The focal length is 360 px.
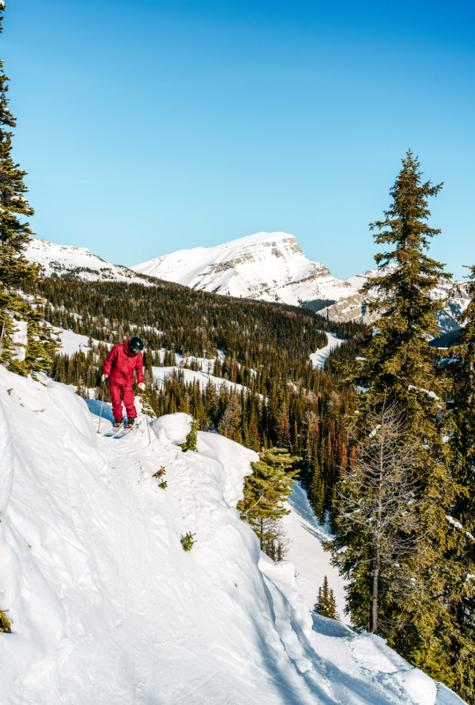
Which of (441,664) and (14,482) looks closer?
(14,482)

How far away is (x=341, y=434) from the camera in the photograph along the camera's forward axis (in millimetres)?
67625

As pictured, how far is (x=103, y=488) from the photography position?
6965 millimetres

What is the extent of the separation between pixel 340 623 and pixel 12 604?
490 inches

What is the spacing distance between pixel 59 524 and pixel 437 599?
39.6 feet

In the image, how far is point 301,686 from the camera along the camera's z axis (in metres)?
6.18

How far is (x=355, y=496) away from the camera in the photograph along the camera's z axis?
13344 mm

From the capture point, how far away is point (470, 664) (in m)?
11.3

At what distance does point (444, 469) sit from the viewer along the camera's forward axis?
1142cm

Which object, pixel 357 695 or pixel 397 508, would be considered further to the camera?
pixel 397 508

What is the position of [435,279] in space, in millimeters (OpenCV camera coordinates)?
(6827, -2519, 12547)

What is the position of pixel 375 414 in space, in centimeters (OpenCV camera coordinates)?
(479, 214, 1259)

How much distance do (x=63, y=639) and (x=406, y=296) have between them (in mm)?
13045

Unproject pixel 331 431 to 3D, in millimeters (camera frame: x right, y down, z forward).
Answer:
(17653, 14804, 68188)

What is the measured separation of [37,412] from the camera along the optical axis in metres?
7.23

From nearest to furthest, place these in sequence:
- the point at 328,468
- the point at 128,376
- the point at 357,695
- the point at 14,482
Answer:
the point at 14,482, the point at 357,695, the point at 128,376, the point at 328,468

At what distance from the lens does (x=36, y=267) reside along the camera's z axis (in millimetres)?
9469

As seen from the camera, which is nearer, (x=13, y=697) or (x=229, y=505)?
(x=13, y=697)

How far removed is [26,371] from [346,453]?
196 ft

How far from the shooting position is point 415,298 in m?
12.7

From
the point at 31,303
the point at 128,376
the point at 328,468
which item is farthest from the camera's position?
the point at 328,468

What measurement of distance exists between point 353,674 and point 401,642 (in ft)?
26.8

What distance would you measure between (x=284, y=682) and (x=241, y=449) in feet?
24.8
